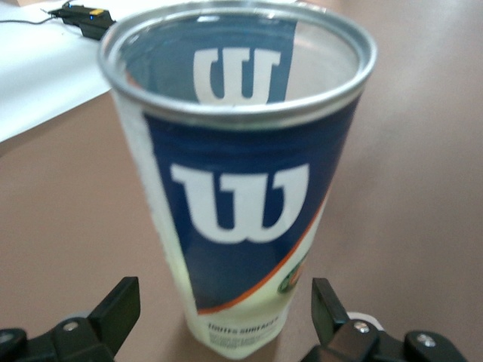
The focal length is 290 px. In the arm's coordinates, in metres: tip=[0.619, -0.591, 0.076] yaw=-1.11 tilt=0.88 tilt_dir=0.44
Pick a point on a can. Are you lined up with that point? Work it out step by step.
Can: pixel (237, 93)
Spot straight below the gripper: (228, 337)
Gap right in the picture ≈ 0.007 m
Gap up in the picture ≈ 0.063 m
Picture right, in the arm's axes = (cos(yaw), sin(yaw)) = (cos(-1.11), sin(-1.11)) = (0.445, -0.896)
Picture up, in the arm's axes = (-sin(yaw), cos(yaw)) = (0.896, 0.445)
Move = gap right × picture right + gap up × picture up = 0.007 × (0.445, -0.896) + 0.063 × (0.896, 0.445) = (0.060, 0.022) m
New position = tip + move = (0.619, -0.591) + (0.060, 0.022) = (0.679, -0.569) m
Length of the move = √(0.060² + 0.022²) = 0.064 m
Lined up (within 0.02 m)? 0.064 ≥ 0.02, so no
